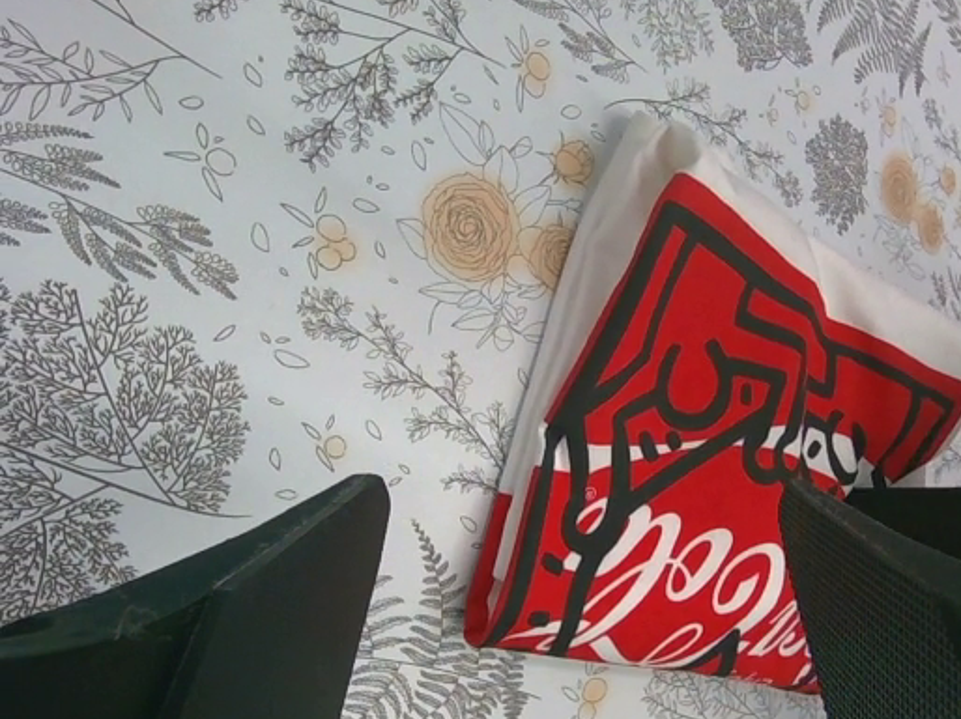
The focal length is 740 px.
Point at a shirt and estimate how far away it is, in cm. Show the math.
Location: (711, 458)
Opposite edges: (581, 658), (817, 240)
Size in pixels = √((817 - 581)² + (658 - 240)²) = 480 px
Physical size ≈ 21.1 cm
Depth = focal length · physical size / size in pixels = 740 · 21.1 / 480 = 32.5 cm
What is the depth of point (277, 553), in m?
0.101
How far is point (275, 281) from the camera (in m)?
0.230
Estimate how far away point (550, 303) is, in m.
0.291
